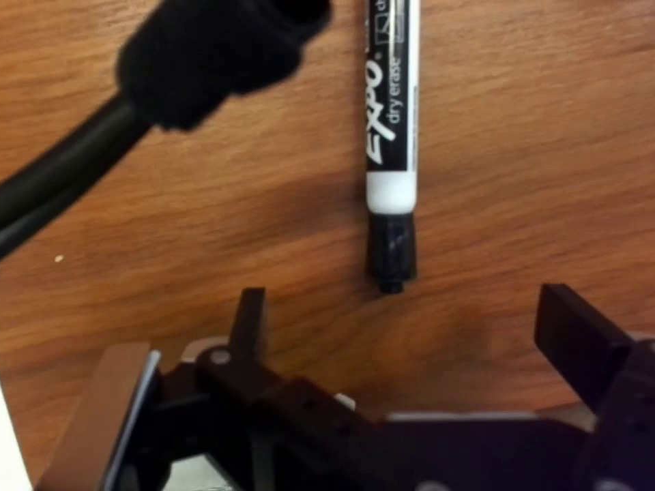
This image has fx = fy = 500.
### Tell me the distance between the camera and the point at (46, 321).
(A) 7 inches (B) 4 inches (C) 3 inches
(A)

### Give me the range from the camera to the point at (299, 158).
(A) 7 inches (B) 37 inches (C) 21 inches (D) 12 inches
(A)

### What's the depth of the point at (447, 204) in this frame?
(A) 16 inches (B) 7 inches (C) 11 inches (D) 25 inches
(B)

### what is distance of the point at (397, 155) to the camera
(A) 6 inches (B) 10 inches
(A)

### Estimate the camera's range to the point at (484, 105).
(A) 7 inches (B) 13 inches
(A)

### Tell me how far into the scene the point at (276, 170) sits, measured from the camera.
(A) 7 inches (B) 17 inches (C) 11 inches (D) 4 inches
(A)

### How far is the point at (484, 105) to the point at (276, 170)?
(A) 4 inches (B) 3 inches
(B)

